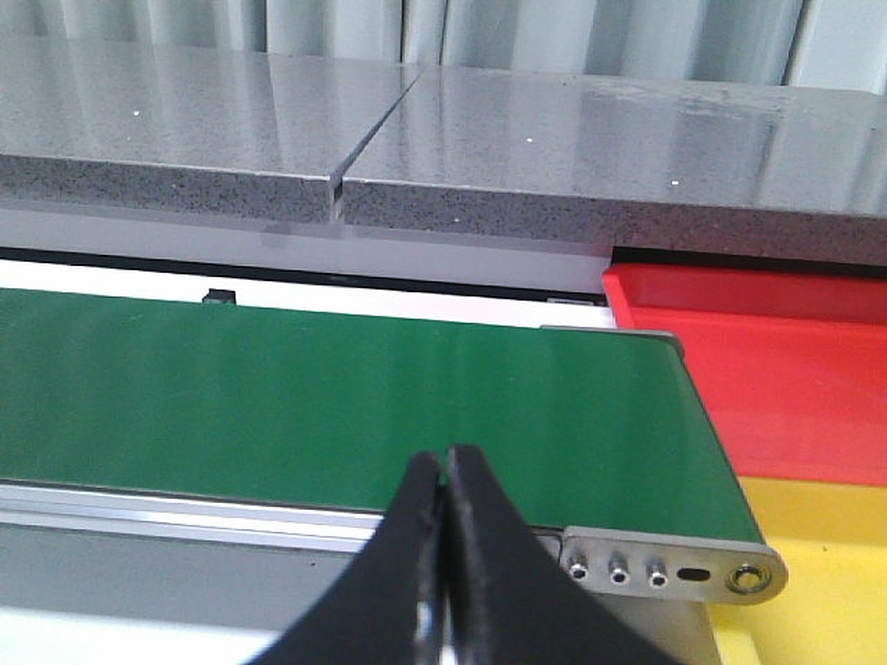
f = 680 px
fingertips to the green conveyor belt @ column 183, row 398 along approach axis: 7.0 in
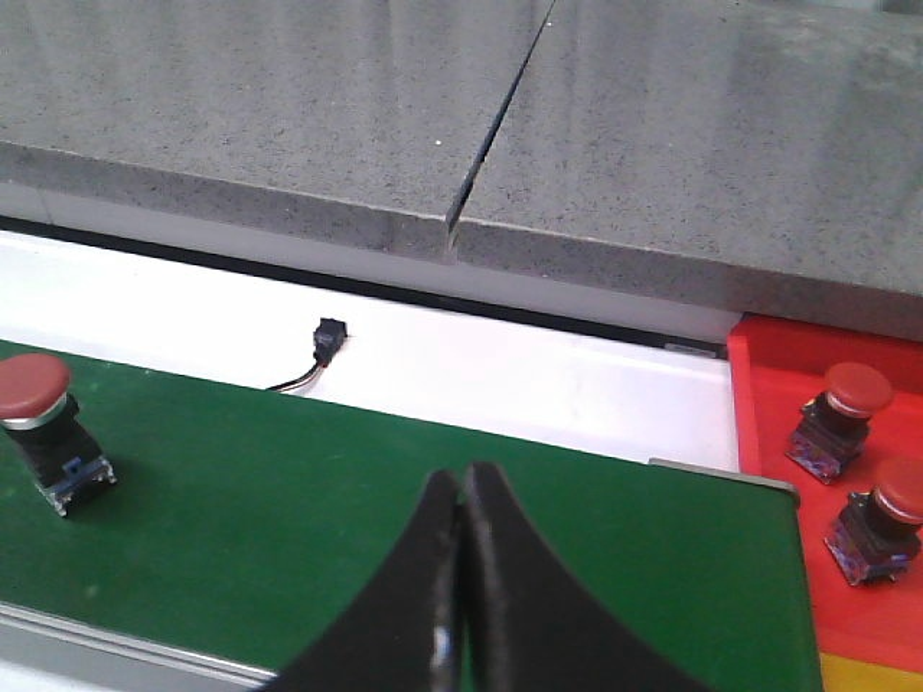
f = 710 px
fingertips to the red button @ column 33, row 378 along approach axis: 7.3 in
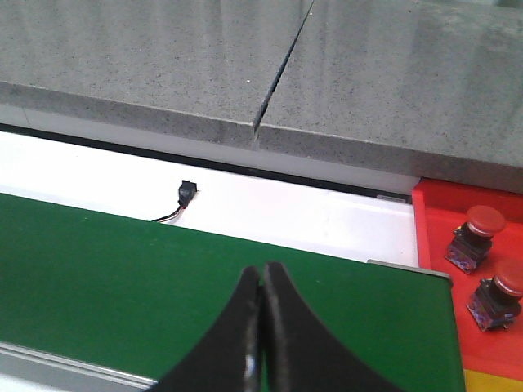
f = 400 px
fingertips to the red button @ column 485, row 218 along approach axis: 11.5 in
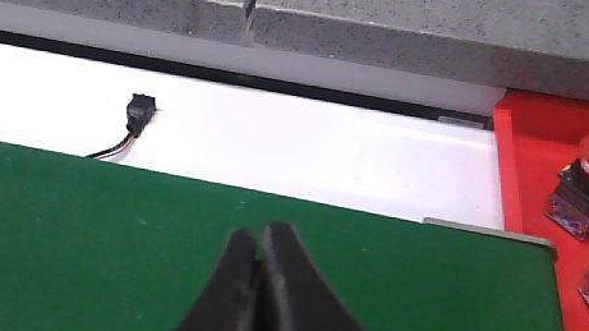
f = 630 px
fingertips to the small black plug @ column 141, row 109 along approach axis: 15.7 in
